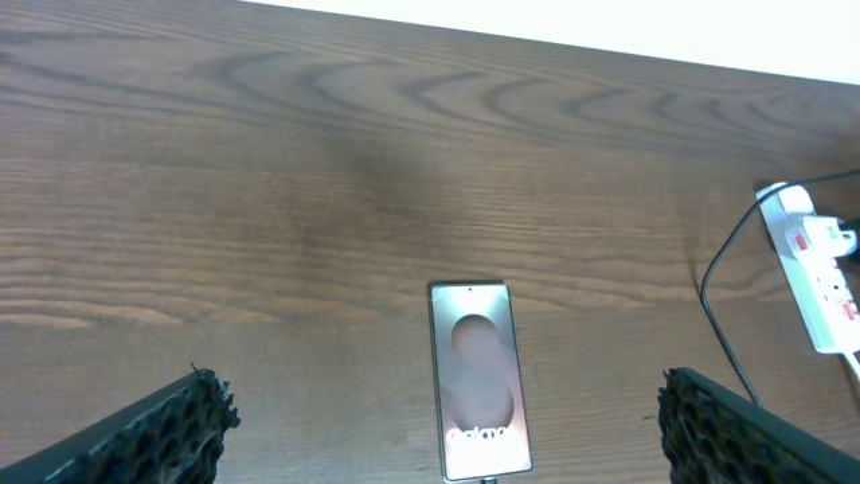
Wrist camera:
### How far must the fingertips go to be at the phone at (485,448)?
11.8 inches

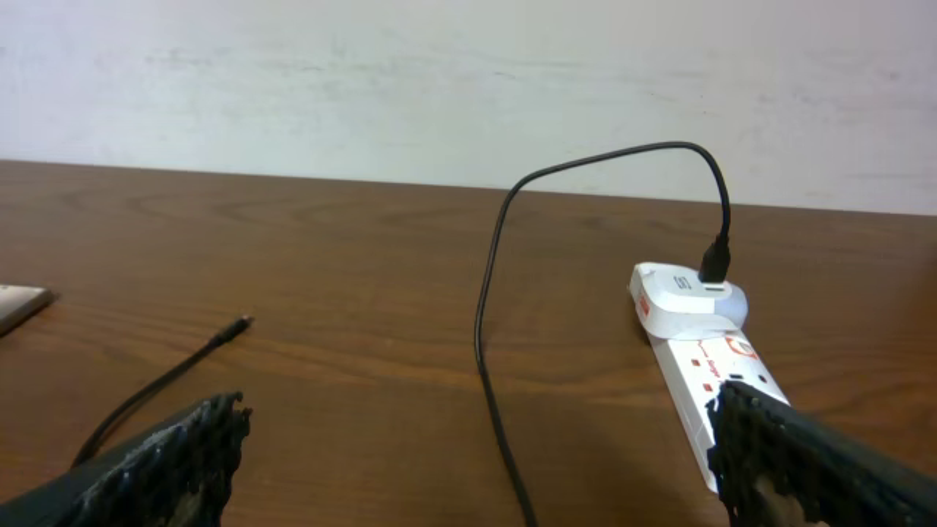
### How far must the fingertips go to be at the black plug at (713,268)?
12.4 inches

